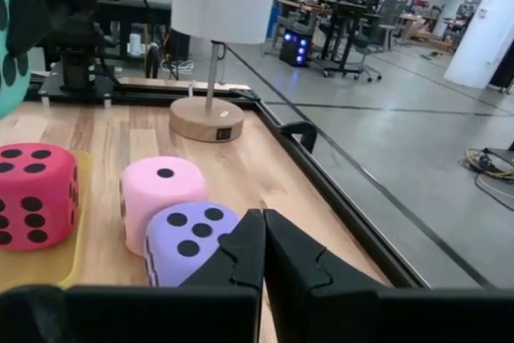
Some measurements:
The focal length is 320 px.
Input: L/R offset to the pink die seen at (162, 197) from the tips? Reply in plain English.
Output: It's 7.4 cm to the left.
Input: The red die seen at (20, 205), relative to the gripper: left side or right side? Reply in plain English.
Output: From what I can see, left.
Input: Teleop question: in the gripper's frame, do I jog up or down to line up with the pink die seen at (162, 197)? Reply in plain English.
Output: You'd move down.
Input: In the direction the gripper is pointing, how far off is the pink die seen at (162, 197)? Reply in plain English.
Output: About 16.5 cm along the axis.
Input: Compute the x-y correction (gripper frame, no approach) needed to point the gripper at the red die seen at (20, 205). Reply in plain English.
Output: The gripper should go 19.6 cm to the left and 7.4 cm down.
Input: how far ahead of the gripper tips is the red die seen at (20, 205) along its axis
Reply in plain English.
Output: The red die seen at (20, 205): 15.1 cm.
